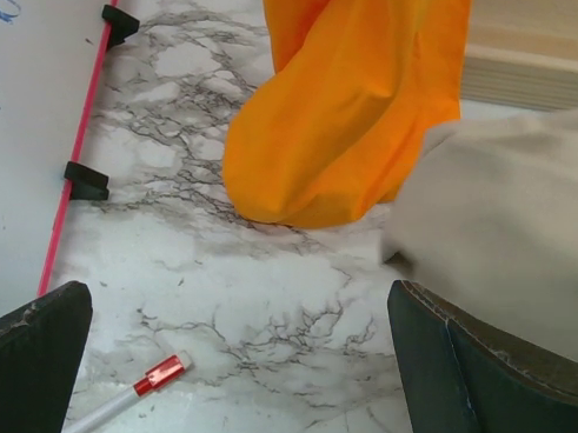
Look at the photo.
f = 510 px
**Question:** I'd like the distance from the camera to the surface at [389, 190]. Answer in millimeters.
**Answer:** 397 millimetres

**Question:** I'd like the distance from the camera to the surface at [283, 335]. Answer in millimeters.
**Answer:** 364 millimetres

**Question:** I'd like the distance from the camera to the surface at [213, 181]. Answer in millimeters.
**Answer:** 411 millimetres

